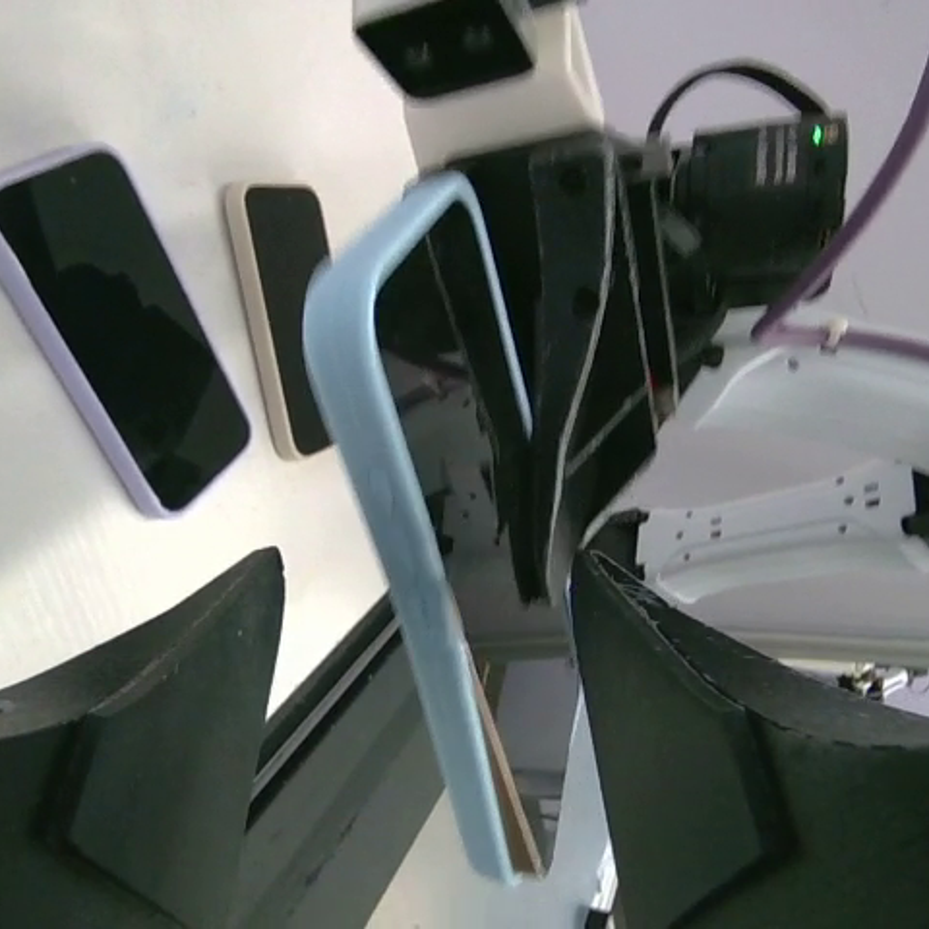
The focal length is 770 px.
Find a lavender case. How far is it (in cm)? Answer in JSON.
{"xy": [101, 328], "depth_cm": 30.6}
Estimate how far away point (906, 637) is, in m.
0.83
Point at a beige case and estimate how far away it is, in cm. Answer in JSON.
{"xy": [285, 310], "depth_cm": 40.9}
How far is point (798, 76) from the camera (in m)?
0.69
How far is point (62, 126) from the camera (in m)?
0.31
